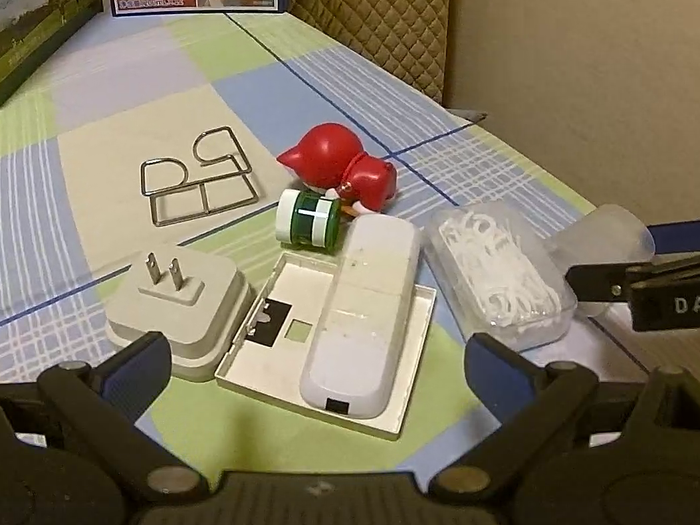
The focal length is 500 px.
If the arm reached for the image centre instead of the plug adapter, which way would it need to shift to reach the plug adapter, left or right? Return JSON. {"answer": "left"}
Viewing this photo upside down, on which side of the green-and-white roll does the plug adapter appear: right or left? Return JSON. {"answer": "right"}
